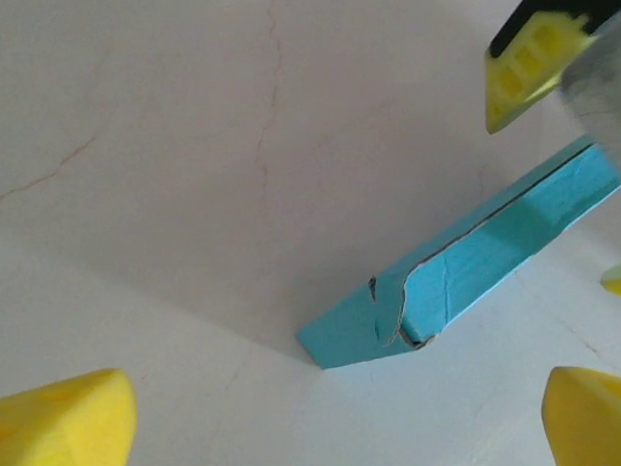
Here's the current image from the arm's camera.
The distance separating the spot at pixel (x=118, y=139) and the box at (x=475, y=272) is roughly 23.4 cm.
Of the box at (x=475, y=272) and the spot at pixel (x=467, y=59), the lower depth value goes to the box at (x=475, y=272).
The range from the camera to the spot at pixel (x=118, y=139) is 30.1 cm.
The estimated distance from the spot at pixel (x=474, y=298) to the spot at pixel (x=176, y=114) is 23.2 cm.
